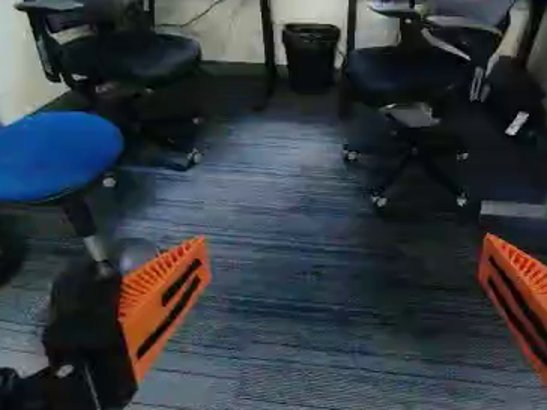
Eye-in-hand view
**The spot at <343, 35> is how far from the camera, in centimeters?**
It's 232.4 centimeters away.

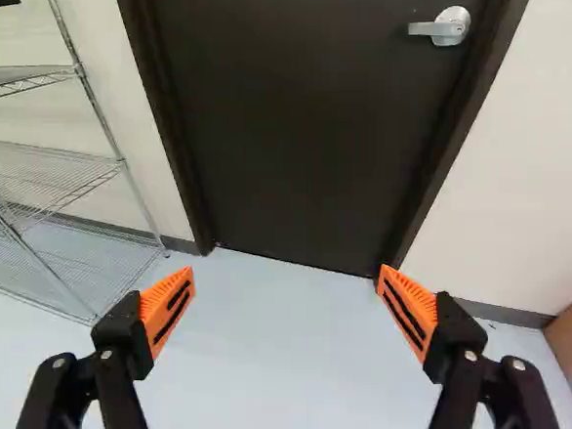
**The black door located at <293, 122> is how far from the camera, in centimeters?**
It's 82.9 centimeters away.

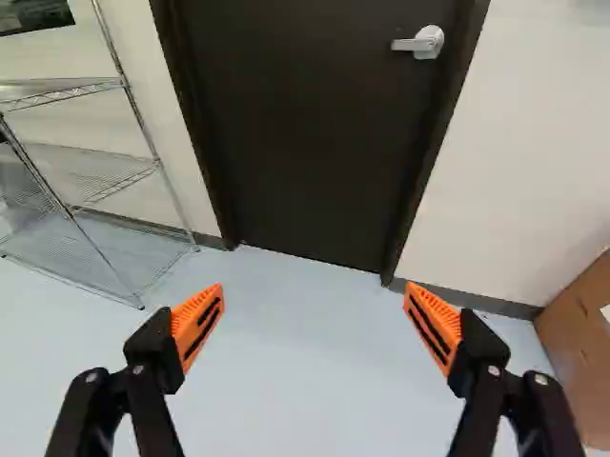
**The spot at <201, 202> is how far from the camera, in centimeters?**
It's 124.5 centimeters away.

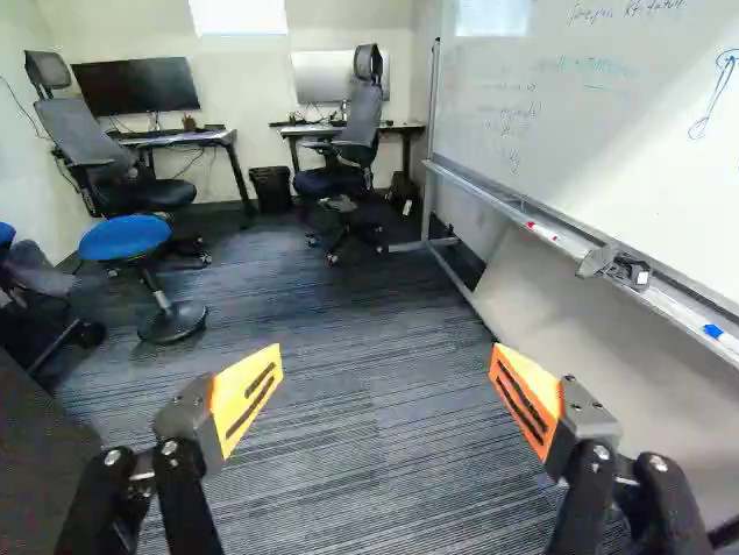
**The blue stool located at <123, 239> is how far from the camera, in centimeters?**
It's 115.7 centimeters away.

